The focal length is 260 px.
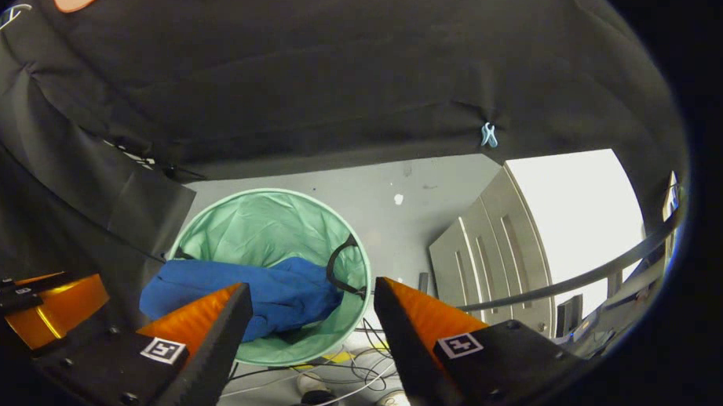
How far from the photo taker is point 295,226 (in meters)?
0.663

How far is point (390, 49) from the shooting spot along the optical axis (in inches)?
25.05

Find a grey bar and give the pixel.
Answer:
(589, 277)

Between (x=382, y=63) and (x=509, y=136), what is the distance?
0.871 m

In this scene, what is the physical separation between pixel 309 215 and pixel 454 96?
771 mm

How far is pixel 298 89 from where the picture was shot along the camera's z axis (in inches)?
28.40

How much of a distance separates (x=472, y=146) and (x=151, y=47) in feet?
4.628

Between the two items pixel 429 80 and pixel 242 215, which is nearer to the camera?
pixel 242 215

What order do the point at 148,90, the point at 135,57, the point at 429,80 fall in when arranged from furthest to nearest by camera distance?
the point at 429,80 > the point at 148,90 > the point at 135,57

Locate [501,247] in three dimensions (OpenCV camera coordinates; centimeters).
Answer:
(30.6, 11.1, 47.8)

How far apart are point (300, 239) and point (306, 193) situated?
463 millimetres

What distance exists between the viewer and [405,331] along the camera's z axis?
0.348ft

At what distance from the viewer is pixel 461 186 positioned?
1.145 meters

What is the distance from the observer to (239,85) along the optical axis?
0.636 m

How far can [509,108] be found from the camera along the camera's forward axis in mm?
962

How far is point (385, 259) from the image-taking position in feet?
3.160

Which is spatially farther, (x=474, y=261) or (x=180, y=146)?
(x=180, y=146)

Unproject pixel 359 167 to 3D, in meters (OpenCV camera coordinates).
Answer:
(-0.009, -0.194, 1.207)
